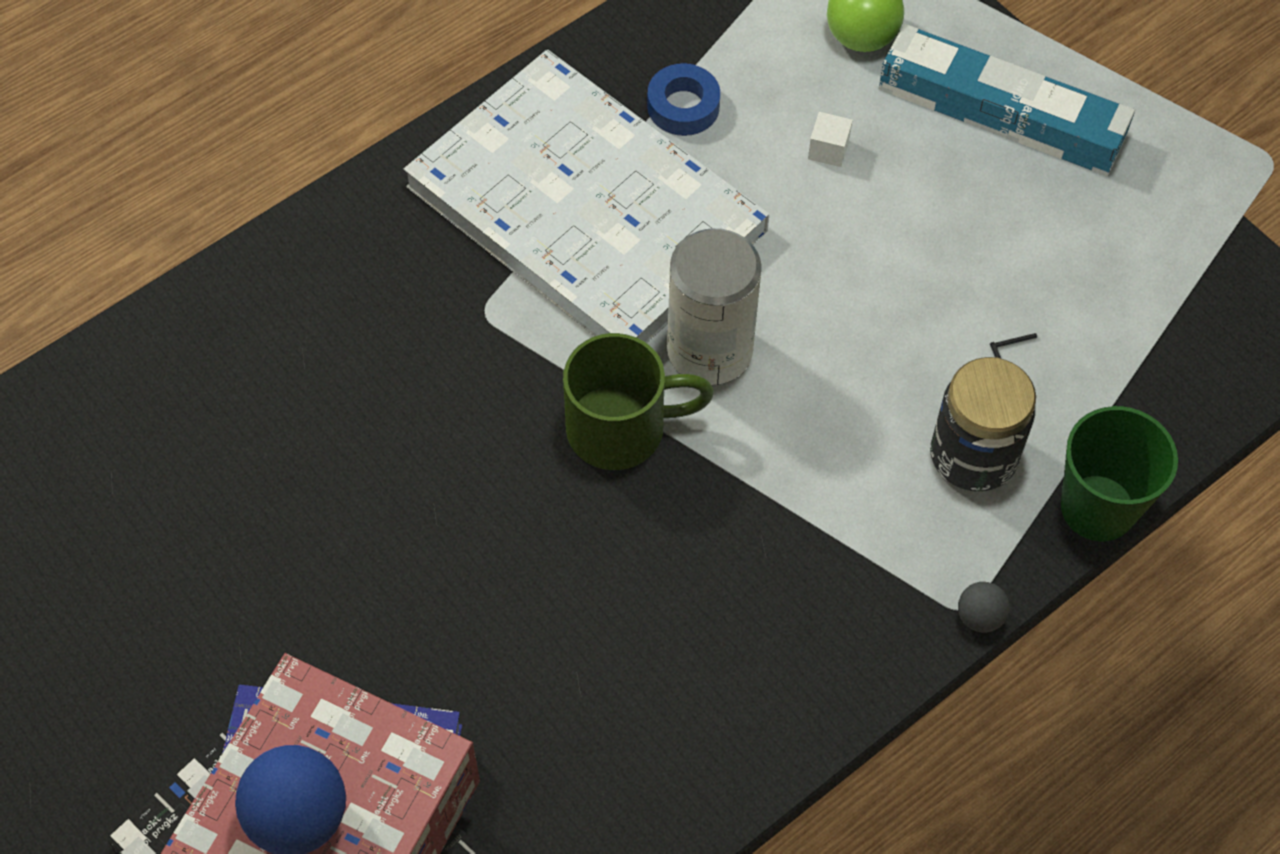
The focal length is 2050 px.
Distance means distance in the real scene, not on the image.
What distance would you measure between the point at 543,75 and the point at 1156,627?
113.0cm

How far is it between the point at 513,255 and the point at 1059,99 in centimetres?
46.0

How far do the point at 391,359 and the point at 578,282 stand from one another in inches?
6.12

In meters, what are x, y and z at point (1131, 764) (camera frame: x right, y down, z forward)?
(0.558, 0.383, 2.323)

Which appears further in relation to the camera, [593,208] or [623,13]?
[623,13]

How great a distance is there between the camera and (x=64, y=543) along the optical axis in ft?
4.910

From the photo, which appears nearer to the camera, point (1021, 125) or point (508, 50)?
point (1021, 125)

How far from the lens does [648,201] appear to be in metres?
1.614

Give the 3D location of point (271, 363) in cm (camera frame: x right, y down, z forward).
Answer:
(-28.3, -4.9, 157.1)

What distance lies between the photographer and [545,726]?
1.430 meters

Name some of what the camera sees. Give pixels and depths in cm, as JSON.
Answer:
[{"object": "box", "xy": [1006, 99], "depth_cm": 165.1}, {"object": "ball", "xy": [983, 606], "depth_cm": 143.6}]

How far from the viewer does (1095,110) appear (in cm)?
164.6

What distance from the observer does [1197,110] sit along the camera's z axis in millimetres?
2773

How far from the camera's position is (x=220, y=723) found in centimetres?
143.0

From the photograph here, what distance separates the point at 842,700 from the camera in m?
1.440

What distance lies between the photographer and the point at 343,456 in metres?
1.533

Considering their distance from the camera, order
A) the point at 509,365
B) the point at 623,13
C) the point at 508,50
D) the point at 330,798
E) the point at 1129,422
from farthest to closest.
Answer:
1. the point at 508,50
2. the point at 623,13
3. the point at 509,365
4. the point at 1129,422
5. the point at 330,798

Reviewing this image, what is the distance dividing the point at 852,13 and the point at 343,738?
2.451ft
